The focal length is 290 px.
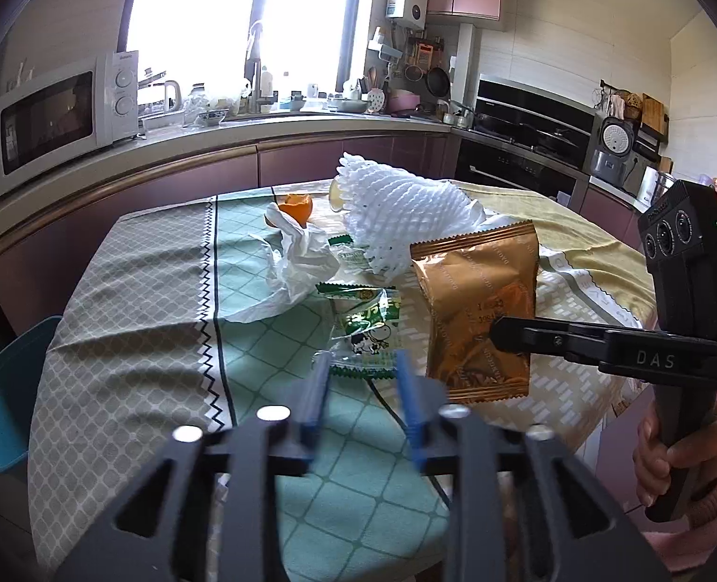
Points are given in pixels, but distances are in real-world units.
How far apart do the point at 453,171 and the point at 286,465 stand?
1923 millimetres

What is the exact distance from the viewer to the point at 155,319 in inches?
7.22

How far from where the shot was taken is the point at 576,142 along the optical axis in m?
1.316

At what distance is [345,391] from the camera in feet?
0.533

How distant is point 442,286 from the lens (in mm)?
167

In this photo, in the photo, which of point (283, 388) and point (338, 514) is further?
point (283, 388)

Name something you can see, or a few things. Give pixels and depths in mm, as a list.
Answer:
- table [137,319]: 180 mm
- gold snack bag [477,310]: 160 mm
- green milk-candy wrapper [366,329]: 176 mm

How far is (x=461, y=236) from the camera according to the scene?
0.179 m

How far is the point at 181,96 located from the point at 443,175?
156.4 centimetres

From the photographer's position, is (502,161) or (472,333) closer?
(472,333)

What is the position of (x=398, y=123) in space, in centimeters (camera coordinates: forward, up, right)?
(110.5, 72.9, 17.5)

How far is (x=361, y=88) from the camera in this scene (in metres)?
1.528

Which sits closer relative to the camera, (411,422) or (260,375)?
(411,422)

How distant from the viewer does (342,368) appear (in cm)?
17.2

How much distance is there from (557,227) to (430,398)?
21.30 inches

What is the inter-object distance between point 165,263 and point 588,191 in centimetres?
187.6

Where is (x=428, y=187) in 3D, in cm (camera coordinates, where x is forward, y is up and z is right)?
(24.0, 9.2, 6.2)

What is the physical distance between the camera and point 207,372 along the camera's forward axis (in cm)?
15.5
